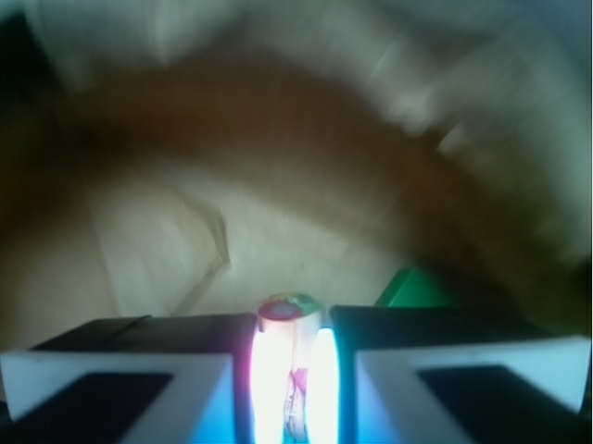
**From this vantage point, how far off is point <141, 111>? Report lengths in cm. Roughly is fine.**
13

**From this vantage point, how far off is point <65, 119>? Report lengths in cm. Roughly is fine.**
14

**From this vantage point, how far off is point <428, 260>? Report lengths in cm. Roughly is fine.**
14

